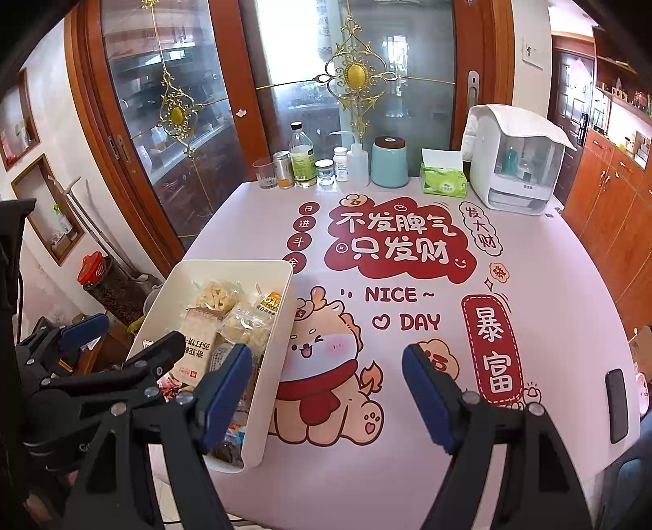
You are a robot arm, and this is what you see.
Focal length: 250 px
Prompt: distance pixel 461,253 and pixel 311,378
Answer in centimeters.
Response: 39.1 centimeters

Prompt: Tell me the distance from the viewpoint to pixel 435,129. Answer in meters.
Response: 0.613 meters

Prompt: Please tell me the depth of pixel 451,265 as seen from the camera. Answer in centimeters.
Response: 45.7 centimeters

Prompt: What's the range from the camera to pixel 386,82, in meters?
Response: 0.526 meters

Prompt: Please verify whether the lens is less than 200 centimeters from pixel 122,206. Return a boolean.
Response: true

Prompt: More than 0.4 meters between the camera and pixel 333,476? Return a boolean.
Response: false

